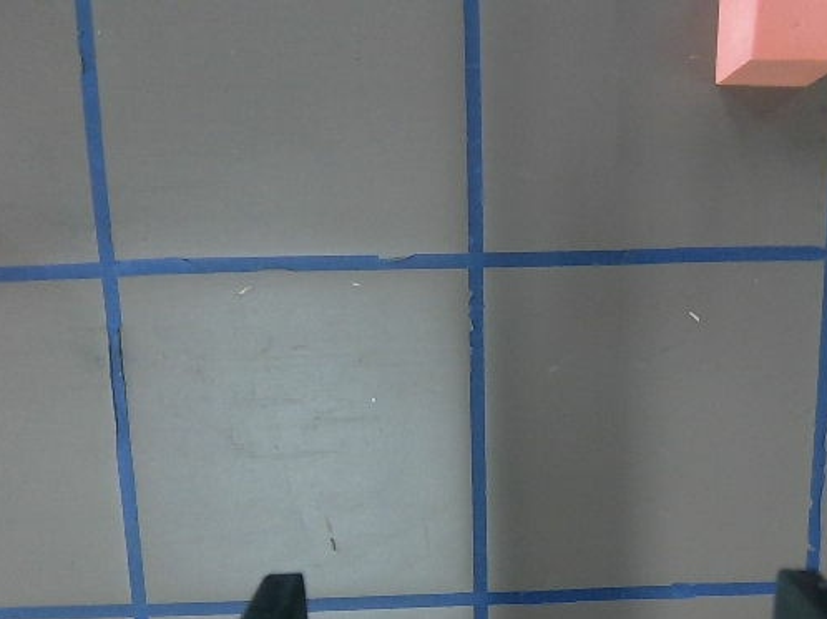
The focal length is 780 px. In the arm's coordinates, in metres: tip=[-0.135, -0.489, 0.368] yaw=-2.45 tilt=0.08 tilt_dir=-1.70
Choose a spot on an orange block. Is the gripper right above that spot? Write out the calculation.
Orange block: pixel (774, 42)
Going straight down, the gripper lands at: (480, 369)
Offset right in the image: about 0.167 m
Offset up in the image: about 0.193 m
Image right, in the arm's axes = (cos(yaw), sin(yaw)) = (cos(-2.45), sin(-2.45)) = (-0.770, -0.638)
Image up, in the arm's axes = (-sin(yaw), cos(yaw)) = (0.638, -0.770)
Move = offset right * image right + offset up * image up = 0.167 * (-0.770, -0.638) + 0.193 * (0.638, -0.770) = (-0.005, -0.255) m
New position = tip + move = (-0.135, -0.489) + (-0.005, -0.255) = (-0.140, -0.744) m
Length of the move = sqrt((-0.005)^2 + (-0.255)^2) = 0.255 m
Lined up (within 0.02 m)? 0.255 >= 0.02, so no
